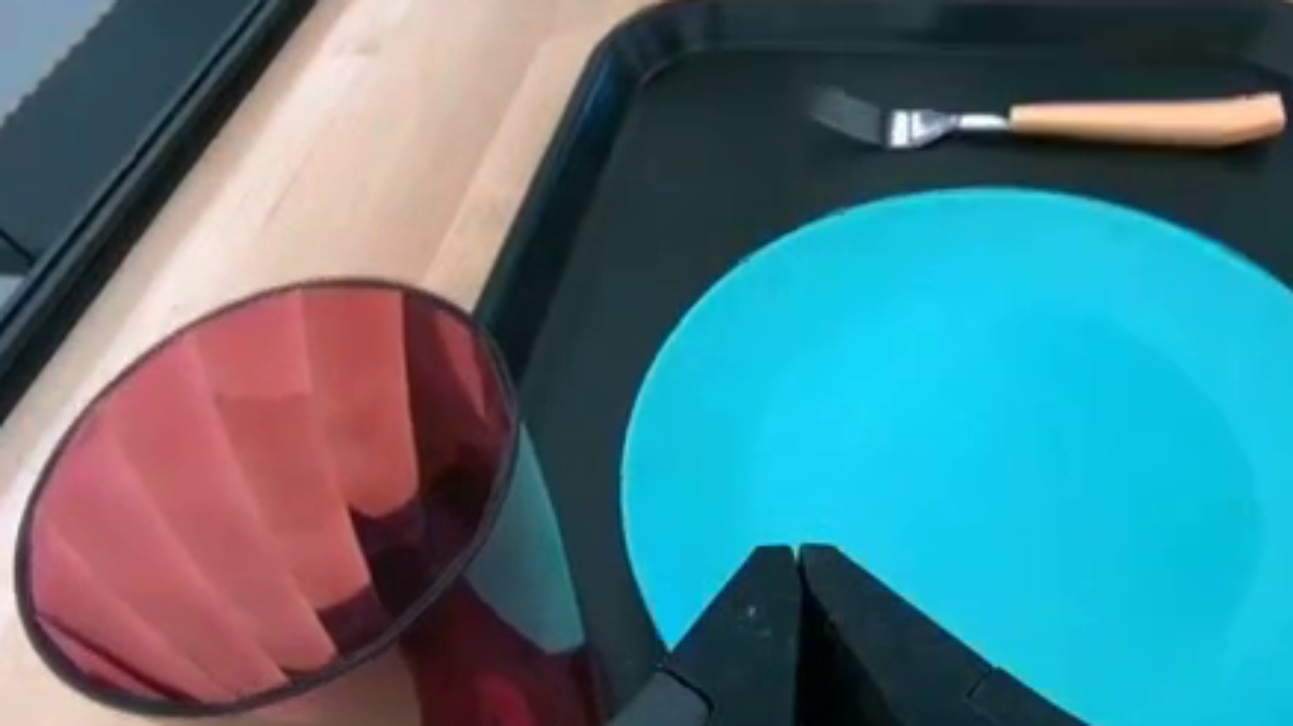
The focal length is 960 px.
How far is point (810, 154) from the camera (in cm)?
44.1
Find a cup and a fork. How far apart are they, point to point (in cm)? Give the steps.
Cup: at (293, 576), depth ≈ 22.4 cm
Fork: at (1244, 119), depth ≈ 40.2 cm
Difference across the image ≈ 36.4 cm
Depth difference = 40.2 − 22.4 = 17.8 cm
Total distance = √(difference across the image² + depth difference²) = √(36.4² + 17.8²) = 40.5 cm
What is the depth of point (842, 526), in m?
0.318
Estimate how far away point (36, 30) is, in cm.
221.2
